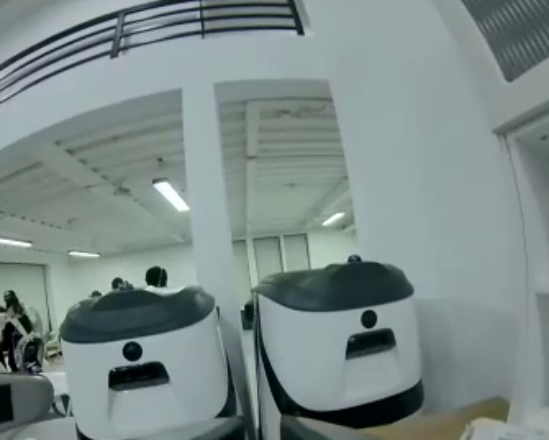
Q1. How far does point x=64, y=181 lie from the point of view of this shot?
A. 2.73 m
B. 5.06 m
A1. A. 2.73 m

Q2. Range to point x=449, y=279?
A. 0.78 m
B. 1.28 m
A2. A. 0.78 m

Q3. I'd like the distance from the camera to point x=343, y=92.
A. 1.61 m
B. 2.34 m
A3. A. 1.61 m

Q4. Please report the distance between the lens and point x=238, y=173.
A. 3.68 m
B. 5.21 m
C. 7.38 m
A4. A. 3.68 m

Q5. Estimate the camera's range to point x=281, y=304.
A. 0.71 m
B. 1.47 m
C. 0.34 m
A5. A. 0.71 m

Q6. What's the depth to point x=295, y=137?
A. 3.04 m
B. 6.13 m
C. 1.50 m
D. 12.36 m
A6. A. 3.04 m

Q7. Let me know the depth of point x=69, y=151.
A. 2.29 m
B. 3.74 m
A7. A. 2.29 m

